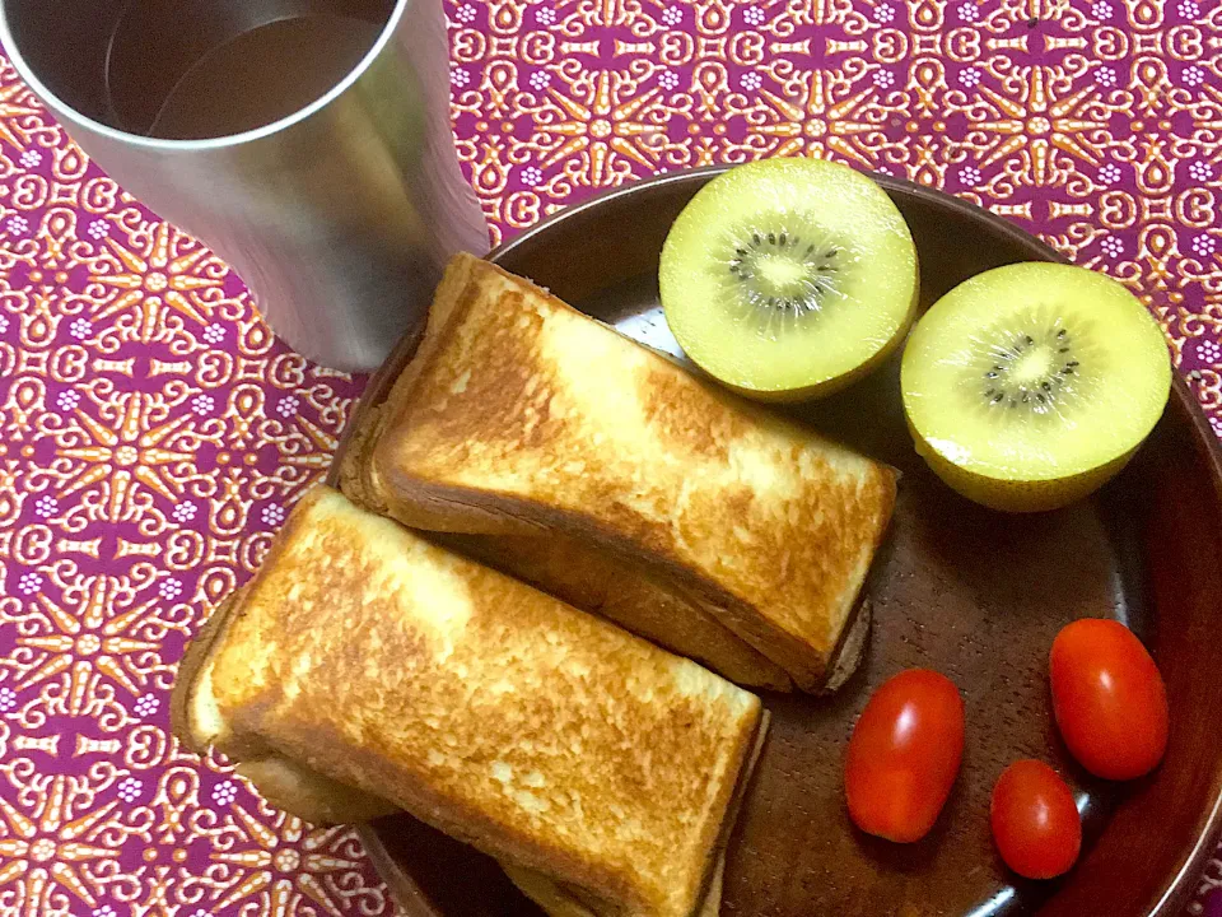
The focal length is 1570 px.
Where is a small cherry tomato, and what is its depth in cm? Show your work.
Pixel: (905, 755)
Endpoints: (881, 837), (928, 670)
Size in pixels = sqrt((928 - 881)^2 + (837 - 670)^2) = 173 px
True size ≈ 3.4 cm
Distance from the camera = focal length * true size / size in pixels = 1570 * 3.4 / 173 = 30.9 cm
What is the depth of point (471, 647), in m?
0.311
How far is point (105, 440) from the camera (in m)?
0.359
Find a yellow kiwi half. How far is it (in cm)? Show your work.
Pixel: (1032, 383)
Endpoints: (910, 427), (1162, 338)
Size in pixels = sqrt((1162 - 910)^2 + (427 - 338)^2) = 267 px
True size ≈ 5.4 cm
Distance from the camera = focal length * true size / size in pixels = 1570 * 5.4 / 267 = 31.8 cm
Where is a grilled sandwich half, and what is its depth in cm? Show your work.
Pixel: (628, 484)
Endpoints: (402, 373), (864, 610)
Size in pixels = sqrt((864 - 402)^2 + (610 - 373)^2) = 519 px
True size ≈ 10.6 cm
Distance from the camera = focal length * true size / size in pixels = 1570 * 10.6 / 519 = 32.1 cm
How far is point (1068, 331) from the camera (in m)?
0.318
